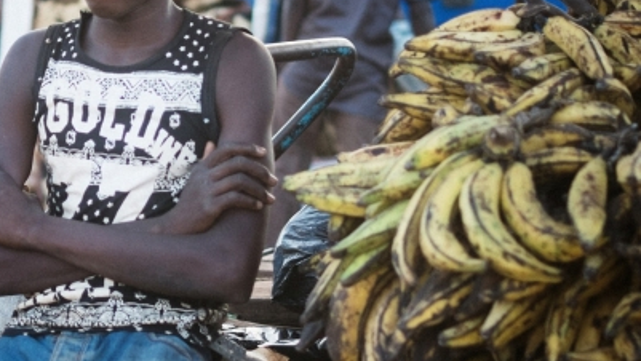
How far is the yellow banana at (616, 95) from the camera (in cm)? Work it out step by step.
Endpoints: (595, 81), (634, 110)
Real size ≈ 9.0 cm
Size in the image = √((634 − 595)² + (110 − 81)²) = 49 px
Focal length ≈ 1280 px
Depth = focal length × real size / size in the image = 1280 × 9.0 / 49 = 235.1 cm
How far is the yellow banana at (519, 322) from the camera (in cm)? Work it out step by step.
Endpoints: (483, 337), (549, 297)
Real size ≈ 12.9 cm
Size in the image = √((549 − 483)² + (337 − 297)²) = 77 px
Depth = focal length × real size / size in the image = 1280 × 12.9 / 77 = 214.4 cm
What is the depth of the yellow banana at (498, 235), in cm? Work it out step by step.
Endpoints: (482, 165), (550, 284)
Real size ≈ 22.5 cm
Size in the image = √((550 − 482)² + (284 − 165)²) = 137 px
Depth = focal length × real size / size in the image = 1280 × 22.5 / 137 = 210.2 cm
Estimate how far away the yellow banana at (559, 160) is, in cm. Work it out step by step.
Endpoints: (524, 162), (590, 159)
Real size ≈ 11.6 cm
Size in the image = √((590 − 524)² + (162 − 159)²) = 66 px
Depth = focal length × real size / size in the image = 1280 × 11.6 / 66 = 225.0 cm
